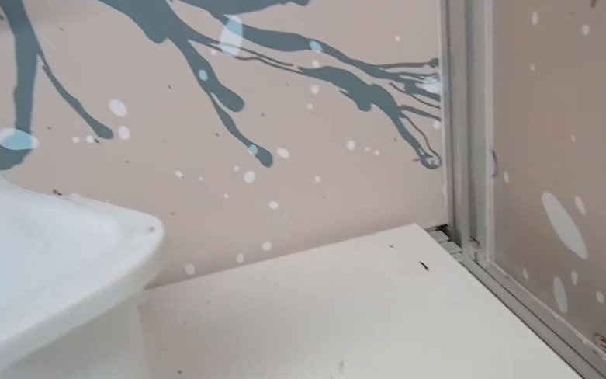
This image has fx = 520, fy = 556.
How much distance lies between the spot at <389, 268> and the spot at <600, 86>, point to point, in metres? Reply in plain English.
The distance from the spot at <389, 268> to the spot at <600, 86> is 0.217m.
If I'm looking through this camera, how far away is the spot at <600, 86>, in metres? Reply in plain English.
The camera is separated from the spot at <600, 86> by 0.339m.
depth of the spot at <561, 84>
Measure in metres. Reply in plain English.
The spot at <561, 84> is at a depth of 0.380m.
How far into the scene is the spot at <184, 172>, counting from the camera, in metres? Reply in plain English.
The estimated depth of the spot at <184, 172> from the camera is 0.514m.
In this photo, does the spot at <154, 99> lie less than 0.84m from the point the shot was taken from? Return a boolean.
True
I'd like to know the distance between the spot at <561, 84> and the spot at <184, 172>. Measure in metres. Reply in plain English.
The distance from the spot at <561, 84> to the spot at <184, 172> is 0.332m.
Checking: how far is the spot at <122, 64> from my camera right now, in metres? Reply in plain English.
The range from the camera to the spot at <122, 64> is 0.484m.
